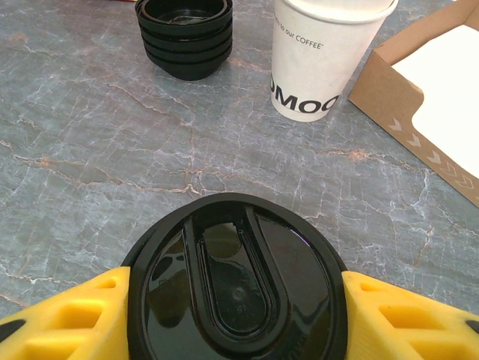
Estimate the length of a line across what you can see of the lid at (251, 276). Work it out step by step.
Real size ~ 6.3 cm
Endpoints: (130, 276), (340, 276)
Apparent size = 340 - 130 = 210 px
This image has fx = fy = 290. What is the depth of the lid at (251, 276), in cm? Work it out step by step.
Distance from the camera = focal length * real size / apparent size = 290 * 6.3 / 210 = 8.7 cm
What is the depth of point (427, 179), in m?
0.254
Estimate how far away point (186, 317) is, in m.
0.085
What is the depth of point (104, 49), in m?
0.318
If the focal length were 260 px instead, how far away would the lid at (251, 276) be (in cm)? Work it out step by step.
Distance from the camera = focal length * real size / apparent size = 260 * 6.3 / 210 = 7.8 cm
